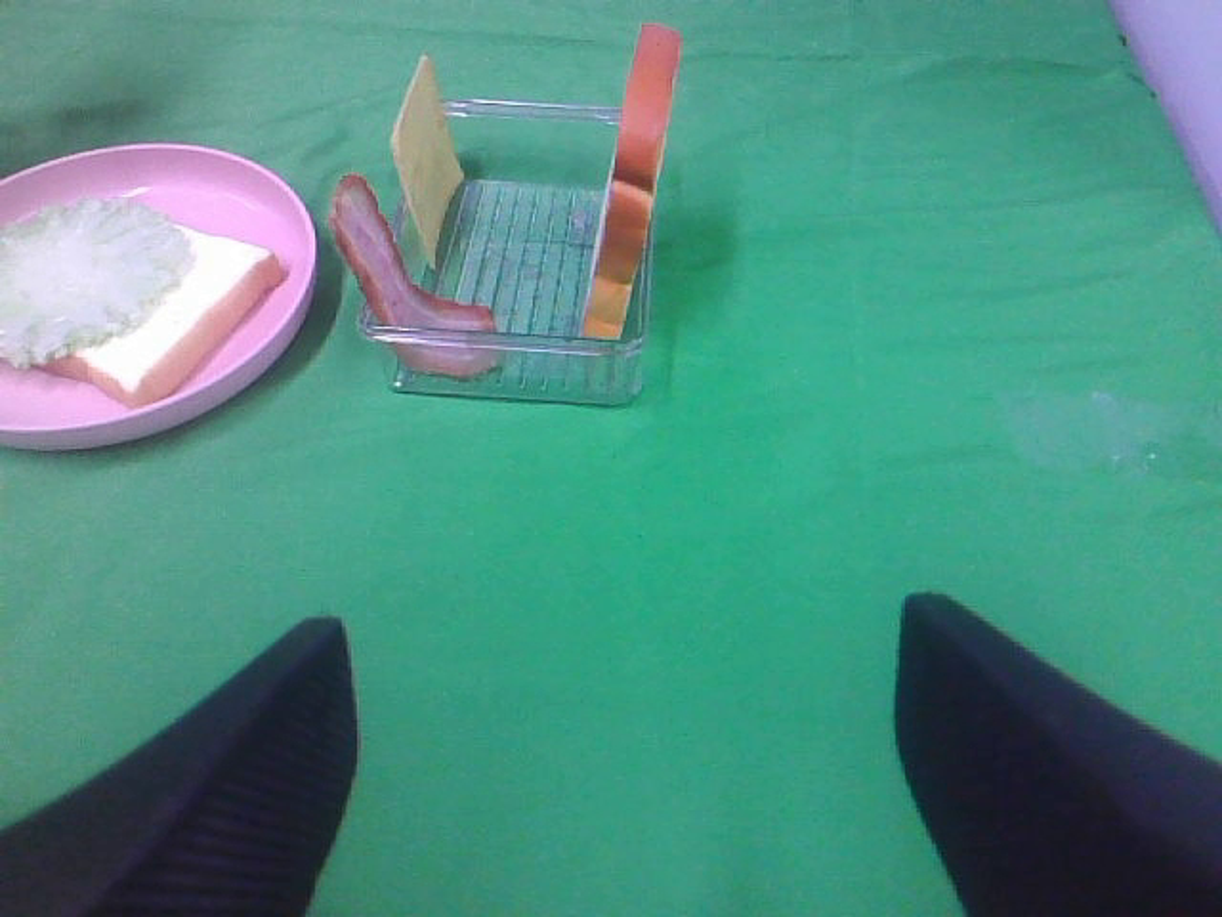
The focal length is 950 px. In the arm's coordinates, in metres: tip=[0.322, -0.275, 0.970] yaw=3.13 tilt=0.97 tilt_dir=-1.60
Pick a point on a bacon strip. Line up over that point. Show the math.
Bacon strip: at (401, 304)
Going straight down, the gripper lands: below the picture
Gap right in the picture ≈ -0.086 m
Gap up in the picture ≈ 0.264 m
Picture right, in the arm's axes = (cos(yaw), sin(yaw)) = (cos(3.13), sin(3.13)) = (-1.000, 0.012)
Picture up, in the arm's axes = (-sin(yaw), cos(yaw)) = (-0.012, -1.000)
Move = gap right * picture right + gap up * picture up = -0.086 * (-1.000, 0.012) + 0.264 * (-0.012, -1.000) = (0.083, -0.265) m
Target = tip + move = (0.322, -0.275) + (0.083, -0.265) = (0.405, -0.540) m
Distance to move = sqrt(0.083^2 + (-0.265)^2) = 0.278 m
Lined up to begin with (within 0.02 m)? 0.278 >= 0.02, so no
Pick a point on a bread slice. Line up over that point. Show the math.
Bread slice: at (142, 363)
Going straight down, the gripper lands: below the picture
Gap right in the picture ≈ -0.203 m
Gap up in the picture ≈ 0.236 m
Picture right, in the arm's axes = (cos(yaw), sin(yaw)) = (cos(3.13), sin(3.13)) = (-1.000, 0.012)
Picture up, in the arm's axes = (-sin(yaw), cos(yaw)) = (-0.012, -1.000)
Move = gap right * picture right + gap up * picture up = -0.203 * (-1.000, 0.012) + 0.236 * (-0.012, -1.000) = (0.200, -0.238) m
Target = tip + move = (0.322, -0.275) + (0.200, -0.238) = (0.522, -0.513) m
Distance to move = sqrt(0.200^2 + (-0.238)^2) = 0.311 m
Lined up to begin with (within 0.02 m)? 0.311 >= 0.02, so no
